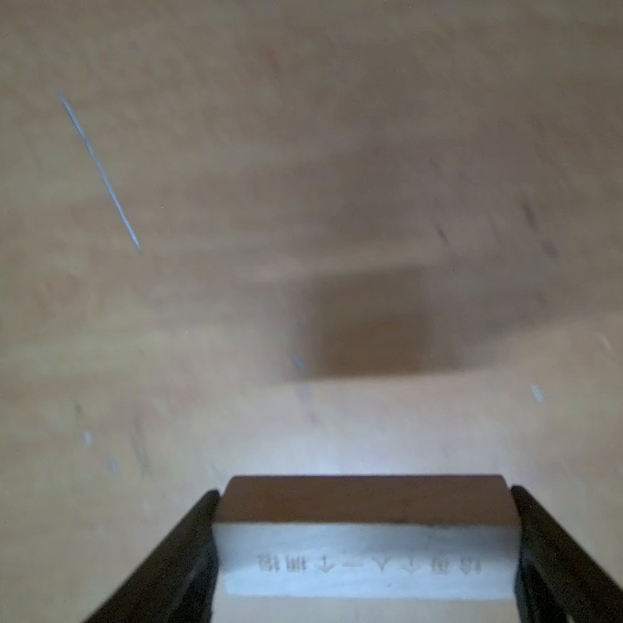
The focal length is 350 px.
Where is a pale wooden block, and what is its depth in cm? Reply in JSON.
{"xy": [395, 537], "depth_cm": 7.6}
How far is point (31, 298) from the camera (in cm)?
12.9
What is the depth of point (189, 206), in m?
0.122
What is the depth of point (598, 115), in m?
0.113
